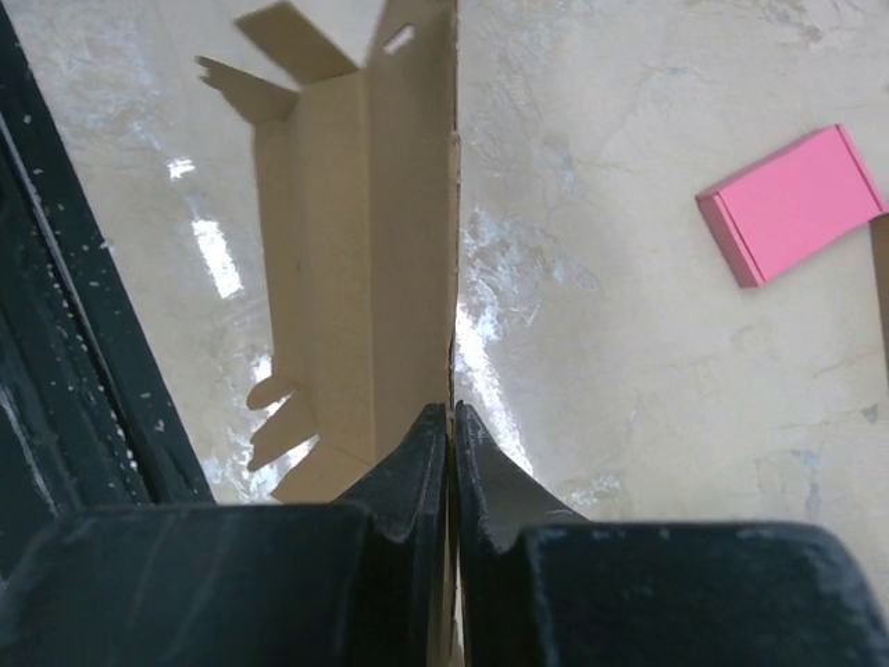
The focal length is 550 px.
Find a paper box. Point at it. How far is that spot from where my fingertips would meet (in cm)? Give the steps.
Where the fingertips would meet: at (450, 408), depth ≈ 14.9 cm
Paper box: at (773, 214), depth ≈ 42.7 cm
Forward = object depth - fingertip depth = 42.7 - 14.9 = 27.8 cm
Right of the fingertips ≈ 25.2 cm
Down from the fingertips ≈ -11.8 cm
Total distance = √(forward² + right² + down²) = √(27.8² + 25.2² + (-11.8)²) = 39.3 cm
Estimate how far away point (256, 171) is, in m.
0.404
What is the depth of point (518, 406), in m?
0.431
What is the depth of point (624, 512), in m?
0.033
